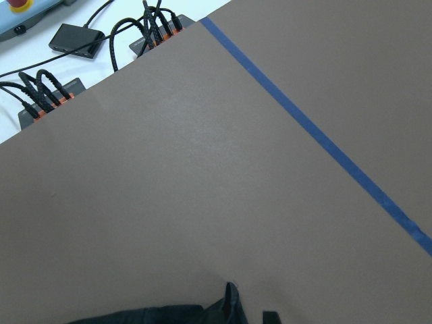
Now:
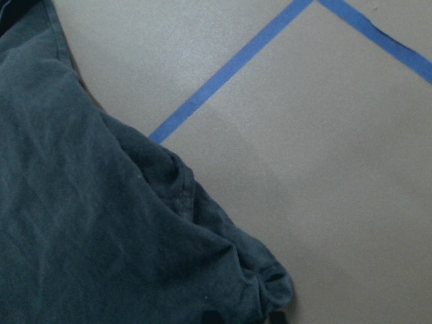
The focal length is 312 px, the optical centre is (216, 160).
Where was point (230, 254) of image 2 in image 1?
out of view
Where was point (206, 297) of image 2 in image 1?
out of view
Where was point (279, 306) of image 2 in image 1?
out of view
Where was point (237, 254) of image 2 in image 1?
out of view
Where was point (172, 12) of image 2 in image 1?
out of view
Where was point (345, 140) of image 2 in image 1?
out of view
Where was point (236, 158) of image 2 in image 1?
out of view
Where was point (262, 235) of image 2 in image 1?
out of view
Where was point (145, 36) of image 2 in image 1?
out of view
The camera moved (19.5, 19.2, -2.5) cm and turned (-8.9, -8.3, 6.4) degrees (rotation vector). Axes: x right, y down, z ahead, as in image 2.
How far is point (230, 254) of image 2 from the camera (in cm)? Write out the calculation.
Match in image 1: out of view, so can't triangulate
Depth by eye ≈ 16.6 cm
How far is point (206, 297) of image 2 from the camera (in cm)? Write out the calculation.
Match in image 1: out of view, so can't triangulate
Depth by eye ≈ 16.5 cm
